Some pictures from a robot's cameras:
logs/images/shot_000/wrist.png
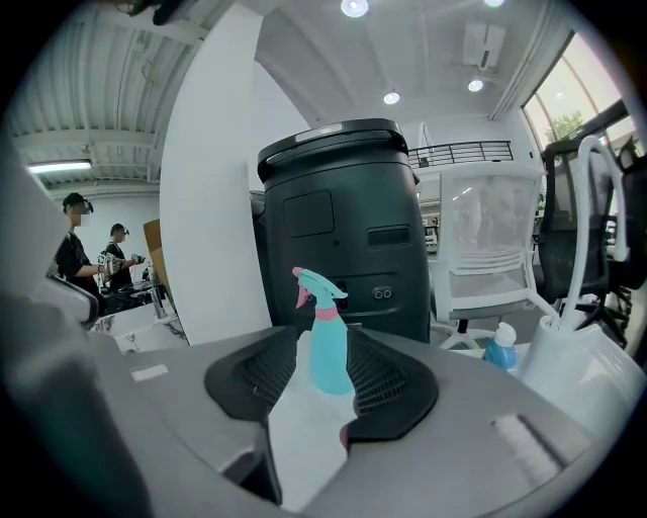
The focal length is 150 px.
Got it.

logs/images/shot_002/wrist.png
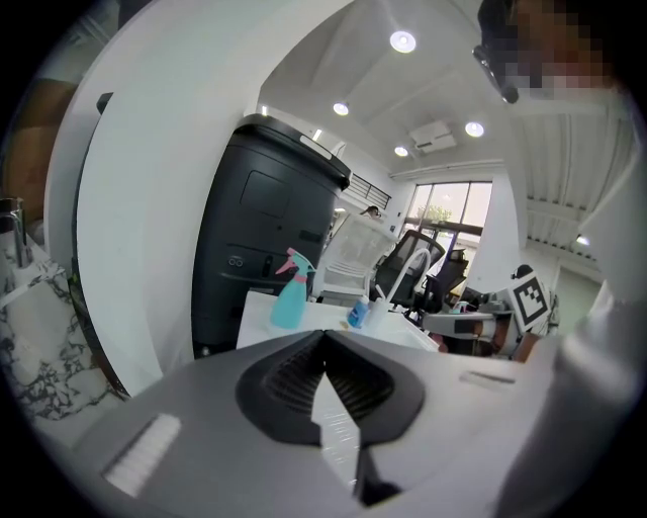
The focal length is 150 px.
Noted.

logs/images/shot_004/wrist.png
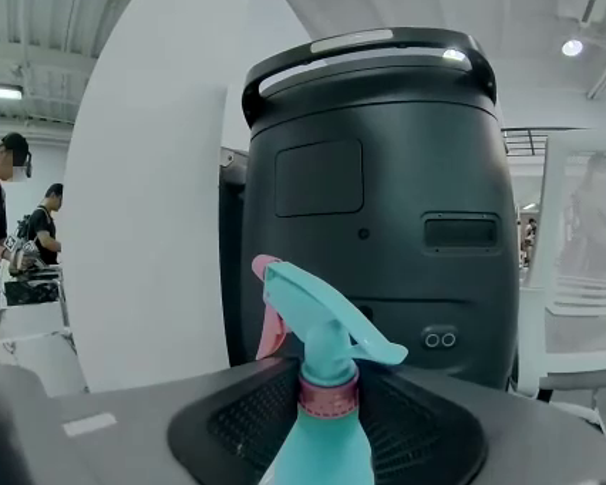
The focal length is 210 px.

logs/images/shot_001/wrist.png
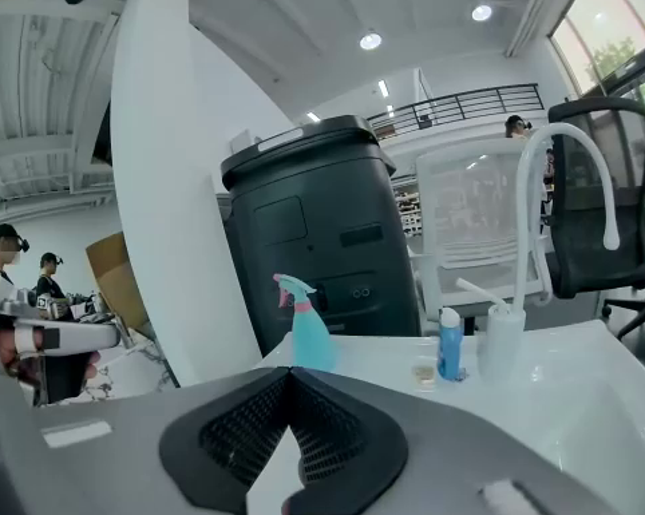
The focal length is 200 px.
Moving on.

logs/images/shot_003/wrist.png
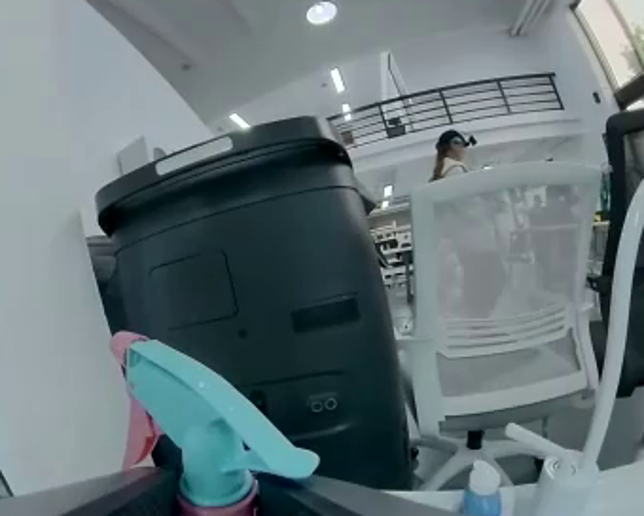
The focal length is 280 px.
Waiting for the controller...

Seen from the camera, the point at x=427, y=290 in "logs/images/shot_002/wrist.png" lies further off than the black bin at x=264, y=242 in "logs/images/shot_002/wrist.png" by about 834 mm.
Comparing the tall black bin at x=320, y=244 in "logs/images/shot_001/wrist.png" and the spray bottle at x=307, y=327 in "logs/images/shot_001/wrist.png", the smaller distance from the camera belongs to the spray bottle.
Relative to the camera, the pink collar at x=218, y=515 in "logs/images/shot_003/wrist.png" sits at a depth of 64 mm.
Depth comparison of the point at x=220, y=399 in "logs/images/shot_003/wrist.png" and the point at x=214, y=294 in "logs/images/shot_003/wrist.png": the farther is the point at x=214, y=294 in "logs/images/shot_003/wrist.png".
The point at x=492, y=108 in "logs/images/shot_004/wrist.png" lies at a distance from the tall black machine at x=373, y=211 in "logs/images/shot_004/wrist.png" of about 306 mm.
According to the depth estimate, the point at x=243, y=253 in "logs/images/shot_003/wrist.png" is 477 mm from the camera.
